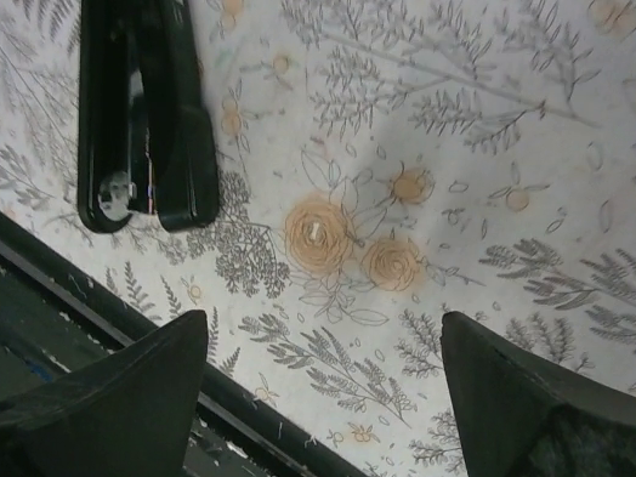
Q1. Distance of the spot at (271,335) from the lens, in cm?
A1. Maybe 27.1 centimetres.

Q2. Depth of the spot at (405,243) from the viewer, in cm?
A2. Around 22.9 centimetres.

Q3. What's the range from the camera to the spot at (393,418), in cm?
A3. 24.5 centimetres.

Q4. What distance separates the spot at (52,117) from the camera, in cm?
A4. The camera is 32.1 centimetres from the spot at (52,117).

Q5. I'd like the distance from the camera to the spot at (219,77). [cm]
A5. I'd say 26.0 centimetres.

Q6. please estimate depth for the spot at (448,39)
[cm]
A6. It's 20.8 centimetres away.

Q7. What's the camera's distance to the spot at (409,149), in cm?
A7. Around 22.2 centimetres.

